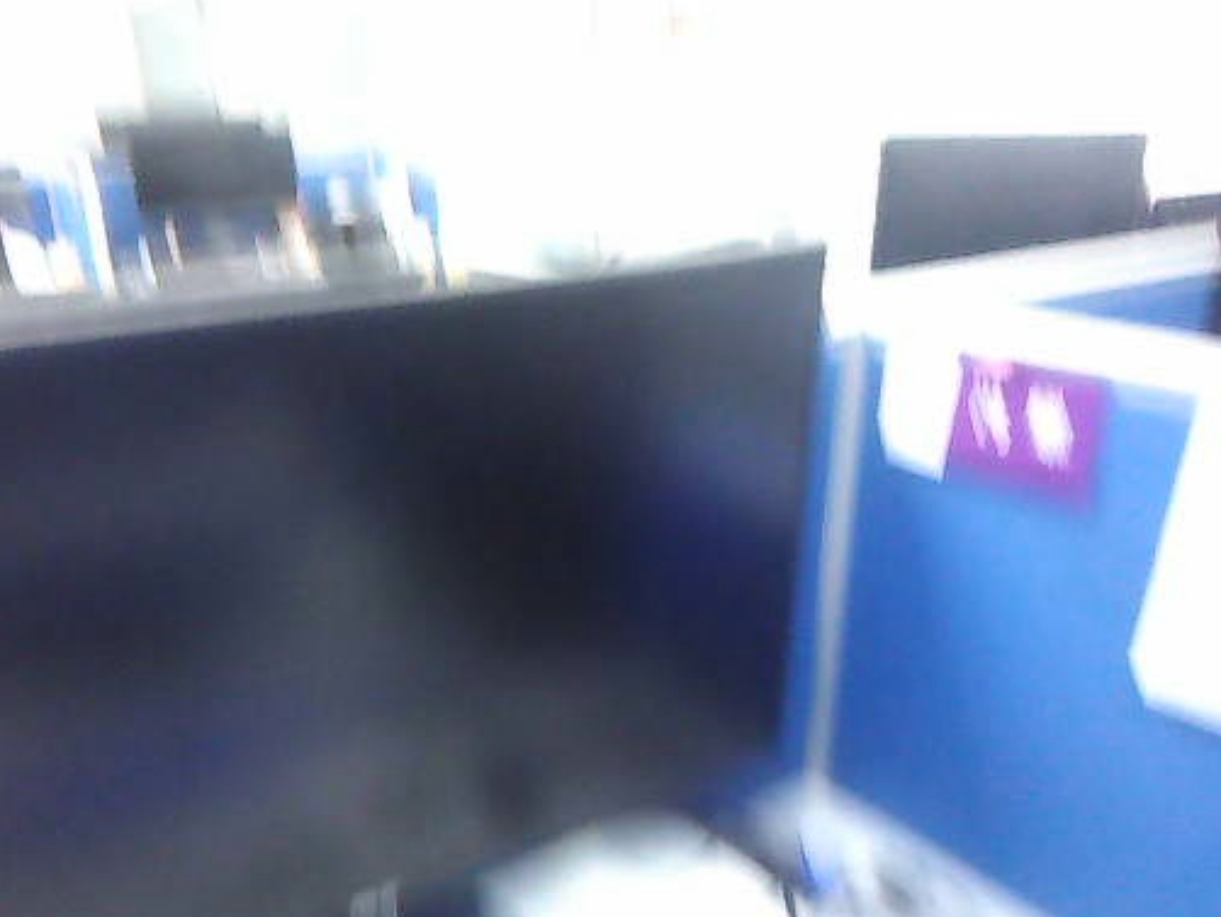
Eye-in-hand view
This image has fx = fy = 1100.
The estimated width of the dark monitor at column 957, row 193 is 15.0 cm.
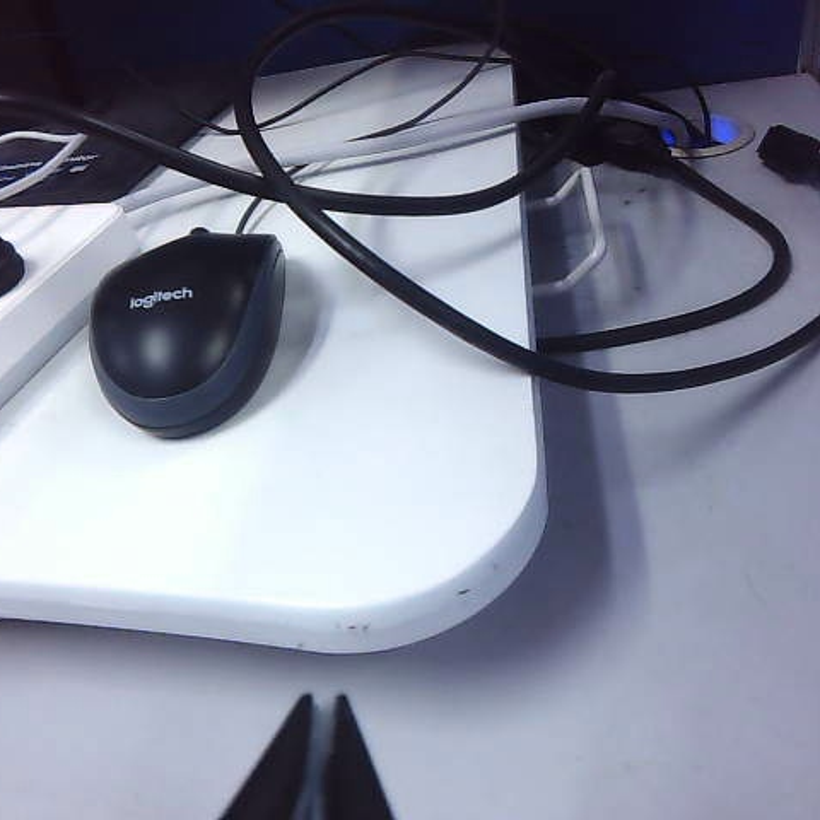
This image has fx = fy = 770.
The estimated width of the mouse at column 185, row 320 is 5.8 cm.
